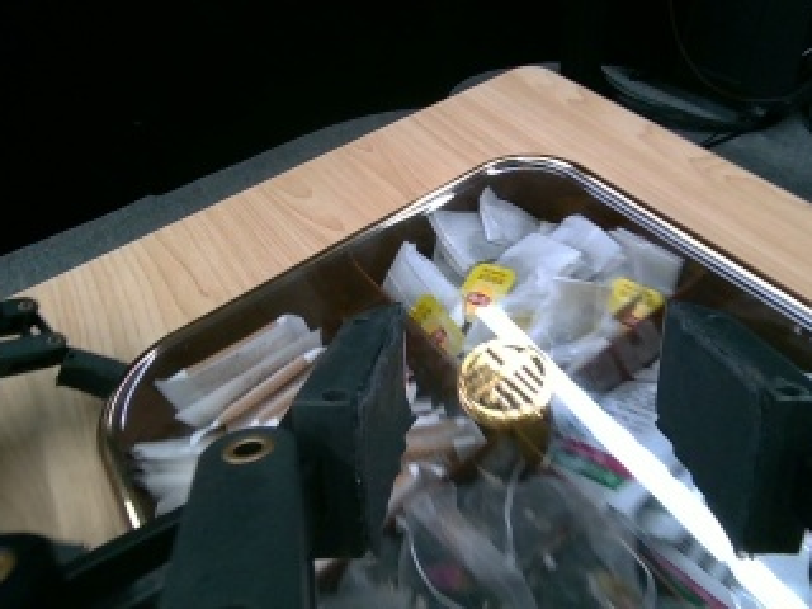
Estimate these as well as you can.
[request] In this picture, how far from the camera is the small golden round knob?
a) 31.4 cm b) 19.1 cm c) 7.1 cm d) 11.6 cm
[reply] b) 19.1 cm
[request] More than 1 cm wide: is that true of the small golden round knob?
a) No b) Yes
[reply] b) Yes
